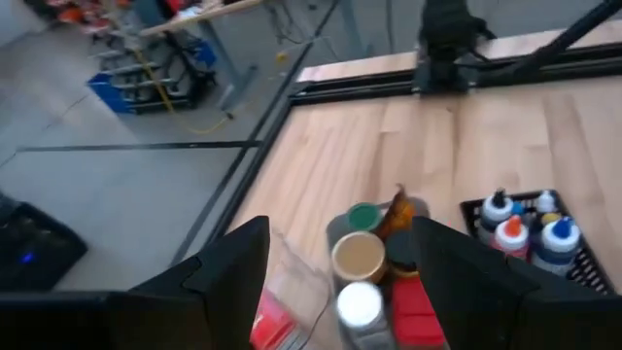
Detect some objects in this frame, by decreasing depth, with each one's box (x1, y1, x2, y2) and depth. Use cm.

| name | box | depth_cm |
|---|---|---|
| clear red plastic package | [251, 228, 341, 350] | 44.8 |
| green lidded jar | [347, 202, 382, 231] | 38.2 |
| white glue bottle | [536, 191, 556, 215] | 37.4 |
| white glue bottle | [478, 189, 513, 245] | 34.6 |
| black plastic basket | [460, 190, 615, 295] | 33.1 |
| white glue bottle | [492, 215, 529, 260] | 32.0 |
| white glue bottle | [336, 282, 397, 350] | 31.2 |
| white glue bottle | [532, 217, 580, 276] | 30.8 |
| red box | [392, 277, 445, 346] | 30.8 |

